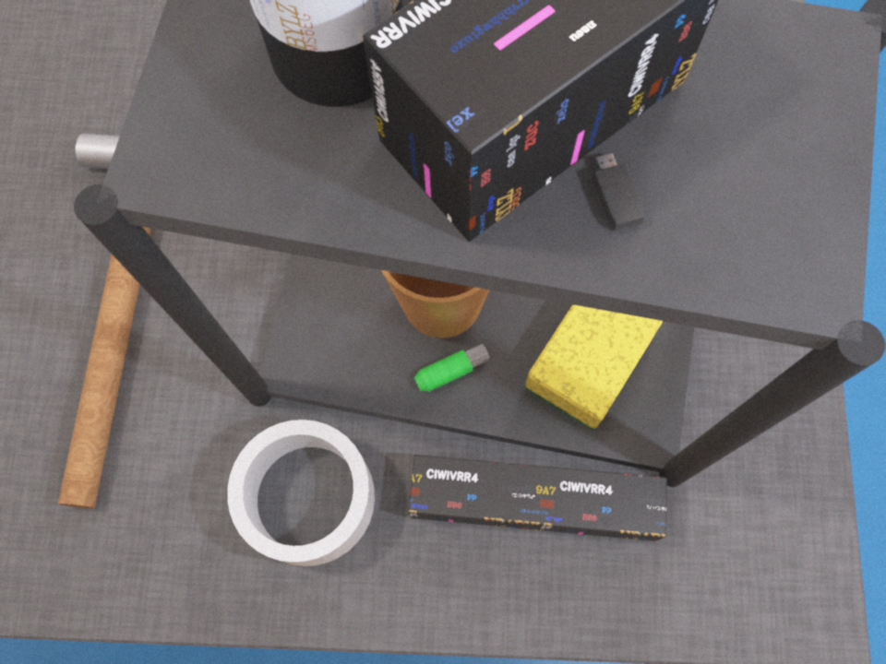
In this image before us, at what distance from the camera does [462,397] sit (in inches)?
26.40

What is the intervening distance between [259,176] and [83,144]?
1.365ft

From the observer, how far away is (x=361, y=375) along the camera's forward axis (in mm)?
677

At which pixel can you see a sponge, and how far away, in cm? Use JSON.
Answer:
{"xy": [589, 361], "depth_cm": 63.8}

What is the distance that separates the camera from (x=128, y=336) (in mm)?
695

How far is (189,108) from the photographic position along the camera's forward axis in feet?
1.281

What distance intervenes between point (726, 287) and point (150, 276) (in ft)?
0.858

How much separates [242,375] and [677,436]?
31.2 cm

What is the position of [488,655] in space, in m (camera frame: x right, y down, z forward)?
(0.032, 0.224, 0.631)

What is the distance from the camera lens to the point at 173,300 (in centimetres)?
46.6

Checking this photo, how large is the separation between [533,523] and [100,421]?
32.1 centimetres

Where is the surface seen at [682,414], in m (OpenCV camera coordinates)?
(0.175, 0.060, 0.664)

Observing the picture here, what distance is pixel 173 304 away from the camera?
1.541ft

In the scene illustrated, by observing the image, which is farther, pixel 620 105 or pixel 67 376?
pixel 67 376

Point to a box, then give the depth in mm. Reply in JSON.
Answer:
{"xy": [538, 498], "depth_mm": 627}

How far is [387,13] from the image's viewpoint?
0.351 meters

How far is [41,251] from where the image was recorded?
729 millimetres

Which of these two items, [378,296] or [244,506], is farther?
[378,296]

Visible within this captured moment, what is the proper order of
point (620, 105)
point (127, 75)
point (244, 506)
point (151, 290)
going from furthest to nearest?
point (127, 75) → point (244, 506) → point (151, 290) → point (620, 105)
